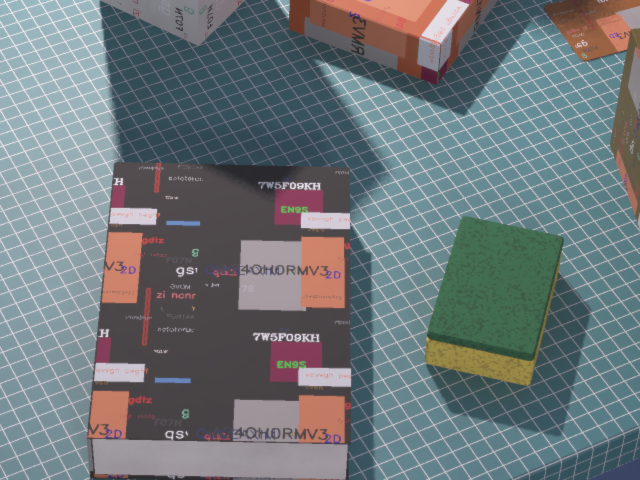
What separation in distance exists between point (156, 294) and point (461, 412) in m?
0.170

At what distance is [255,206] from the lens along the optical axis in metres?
1.159

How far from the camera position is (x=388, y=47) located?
4.177 ft

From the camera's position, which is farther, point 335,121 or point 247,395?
point 335,121

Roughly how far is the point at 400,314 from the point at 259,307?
0.285ft

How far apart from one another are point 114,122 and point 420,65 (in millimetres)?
184

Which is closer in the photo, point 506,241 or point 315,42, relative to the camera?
point 506,241

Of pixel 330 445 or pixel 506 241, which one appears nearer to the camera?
pixel 330 445

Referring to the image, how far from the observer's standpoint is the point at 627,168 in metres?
1.213

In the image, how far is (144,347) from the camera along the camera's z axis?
3.576 ft

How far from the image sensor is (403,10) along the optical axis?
127.1cm

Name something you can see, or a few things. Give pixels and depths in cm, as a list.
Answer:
- book (224, 325): 110.1 cm

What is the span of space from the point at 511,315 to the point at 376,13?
23.8 centimetres

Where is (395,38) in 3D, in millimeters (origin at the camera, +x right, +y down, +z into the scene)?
(45, -119, 1265)

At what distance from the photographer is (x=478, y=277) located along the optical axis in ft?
3.732

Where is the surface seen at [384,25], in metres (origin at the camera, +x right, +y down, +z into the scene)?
(0.038, -0.126, 1.263)

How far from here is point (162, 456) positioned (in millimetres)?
1065

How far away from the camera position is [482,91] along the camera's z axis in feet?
4.178
